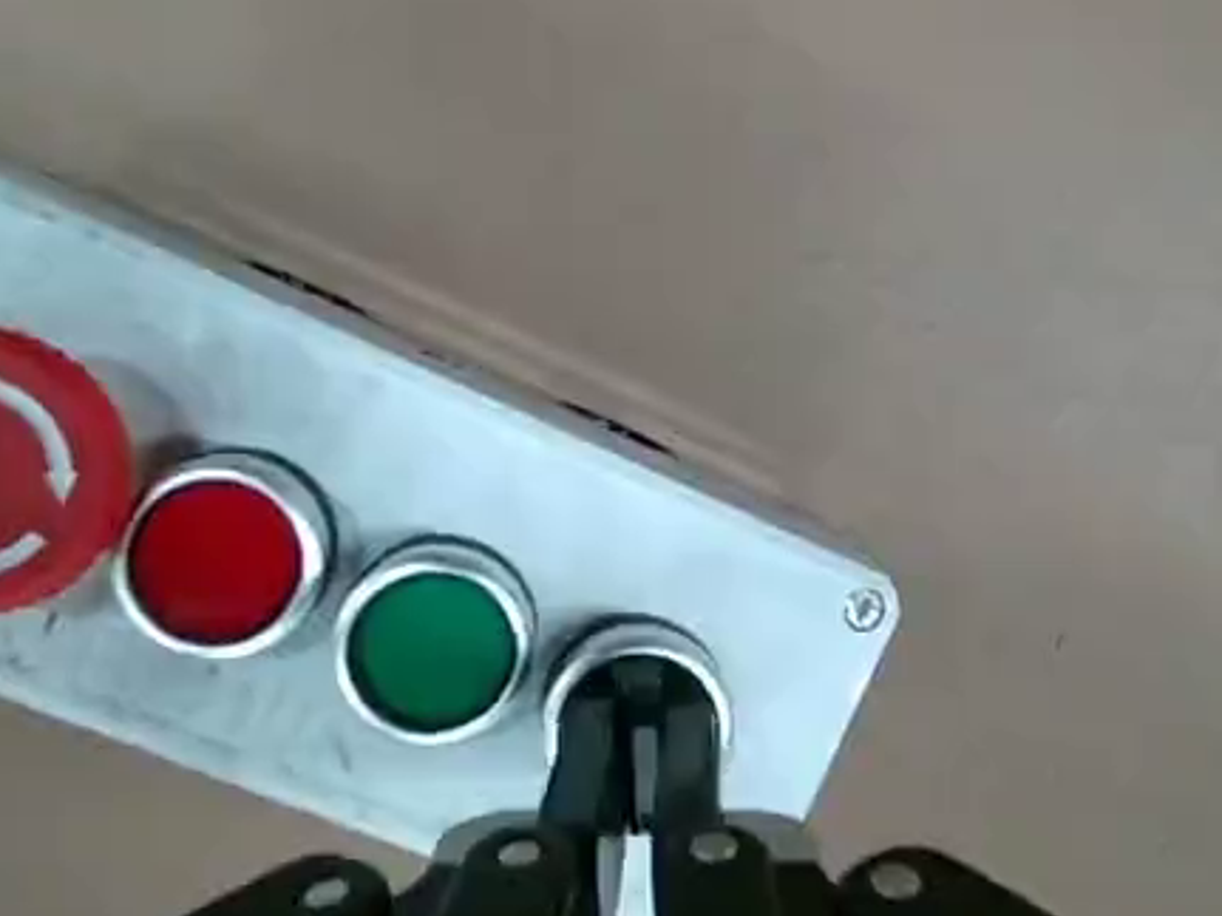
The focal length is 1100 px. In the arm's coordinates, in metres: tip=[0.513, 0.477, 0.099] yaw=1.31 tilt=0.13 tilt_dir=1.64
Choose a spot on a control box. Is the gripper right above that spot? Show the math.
Control box: pixel (656, 503)
Spot straight below the gripper: (626, 587)
Gap right in the picture: about 0.003 m
Gap up in the picture: about 0.032 m
Picture right, in the arm's axes = (cos(yaw), sin(yaw)) = (cos(1.31), sin(1.31)) = (0.258, 0.966)
Picture up, in the arm's axes = (-sin(yaw), cos(yaw)) = (-0.966, 0.258)
Move = gap right * picture right + gap up * picture up = 0.003 * (0.258, 0.966) + 0.032 * (-0.966, 0.258) = (-0.030, 0.011) m
Goal = tip + move = (0.513, 0.477) + (-0.030, 0.011) = (0.483, 0.488) m
Length of the move = sqrt((-0.030)^2 + 0.011^2) = 0.032 m
Lined up (within 0.02 m)? 0.032 >= 0.02, so no
